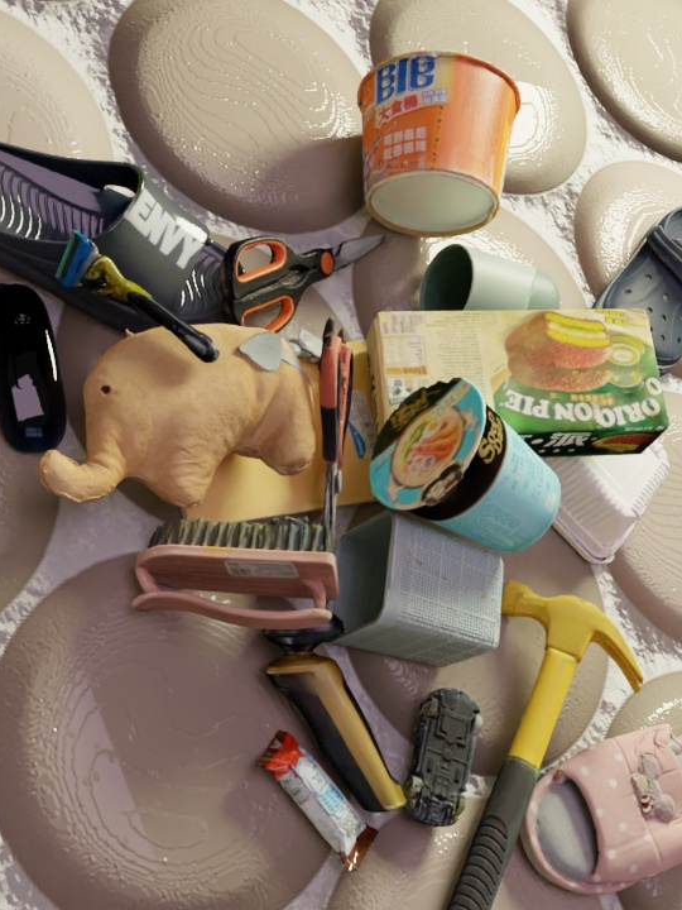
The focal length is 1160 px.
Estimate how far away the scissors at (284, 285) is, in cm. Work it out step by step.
Edge pixels: (226, 247), (381, 244)
True size across the view ≈ 13.3 cm
Apparent size = sqrt((381 - 226)^2 + (247 - 244)^2) = 155 px
Distance = focal length * true size / apparent size = 1160 * 13.3 / 155 = 99.5 cm
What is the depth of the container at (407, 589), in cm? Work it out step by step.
Edge pixels: (331, 607), (501, 605)
True size across the view ≈ 13.1 cm
Apparent size = sqrt((501 - 331)^2 + (607 - 605)^2) = 170 px
Distance = focal length * true size / apparent size = 1160 * 13.1 / 170 = 89.4 cm
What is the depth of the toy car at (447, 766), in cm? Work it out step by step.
Edge pixels: (455, 689), (427, 825)
True size across the view ≈ 10.6 cm
Apparent size = sqrt((455 - 427)^2 + (825 - 689)^2) = 139 px
Distance = focal length * true size / apparent size = 1160 * 10.6 / 139 = 88.5 cm
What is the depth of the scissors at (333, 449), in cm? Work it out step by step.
Edge pixels: (331, 319), (331, 553)
True size across the view ≈ 18.1 cm
Apparent size = 553 - 319 = 234 px
Distance = focal length * true size / apparent size = 1160 * 18.1 / 234 = 89.7 cm
